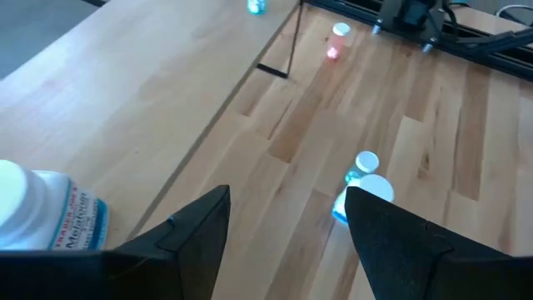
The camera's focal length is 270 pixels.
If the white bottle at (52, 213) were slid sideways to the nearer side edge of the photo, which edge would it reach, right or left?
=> left
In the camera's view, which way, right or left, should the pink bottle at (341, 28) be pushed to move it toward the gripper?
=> left
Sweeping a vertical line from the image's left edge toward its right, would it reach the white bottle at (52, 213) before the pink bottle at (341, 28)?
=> yes
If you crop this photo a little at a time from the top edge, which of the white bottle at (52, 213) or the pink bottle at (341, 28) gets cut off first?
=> the pink bottle
